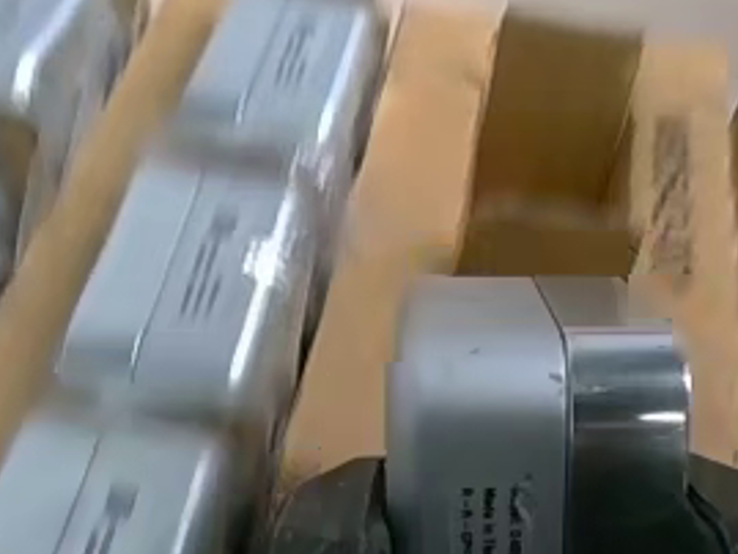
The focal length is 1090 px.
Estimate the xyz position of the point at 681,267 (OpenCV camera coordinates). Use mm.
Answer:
(49, -1, 170)

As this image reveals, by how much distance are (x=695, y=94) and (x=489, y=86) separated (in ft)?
0.122

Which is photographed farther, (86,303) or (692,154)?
(692,154)

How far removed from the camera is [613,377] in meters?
0.079

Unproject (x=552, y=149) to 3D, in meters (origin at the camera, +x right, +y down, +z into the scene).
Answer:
(0.035, -0.024, 0.211)

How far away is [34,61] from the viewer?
171mm

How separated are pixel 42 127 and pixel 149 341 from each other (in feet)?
0.172

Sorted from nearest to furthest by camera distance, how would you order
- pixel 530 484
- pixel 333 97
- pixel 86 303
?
pixel 530 484 < pixel 86 303 < pixel 333 97

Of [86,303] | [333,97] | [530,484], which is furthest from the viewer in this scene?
[333,97]

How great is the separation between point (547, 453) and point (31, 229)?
11.1 cm

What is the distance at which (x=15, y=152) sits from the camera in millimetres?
166

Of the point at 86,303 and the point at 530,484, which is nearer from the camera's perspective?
the point at 530,484

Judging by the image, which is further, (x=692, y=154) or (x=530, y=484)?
(x=692, y=154)

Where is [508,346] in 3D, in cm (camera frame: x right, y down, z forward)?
(1.1, 0.5, 8.2)

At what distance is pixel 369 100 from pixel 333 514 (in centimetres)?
12.5

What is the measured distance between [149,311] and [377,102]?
0.076 meters

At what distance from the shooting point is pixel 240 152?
0.534ft

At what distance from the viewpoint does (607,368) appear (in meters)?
0.079

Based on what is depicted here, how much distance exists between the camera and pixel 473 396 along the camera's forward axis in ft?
0.259

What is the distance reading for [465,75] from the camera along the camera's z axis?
0.203m

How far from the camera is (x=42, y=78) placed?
0.170 m

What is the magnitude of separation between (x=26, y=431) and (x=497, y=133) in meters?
0.117

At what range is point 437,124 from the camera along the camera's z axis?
0.194m
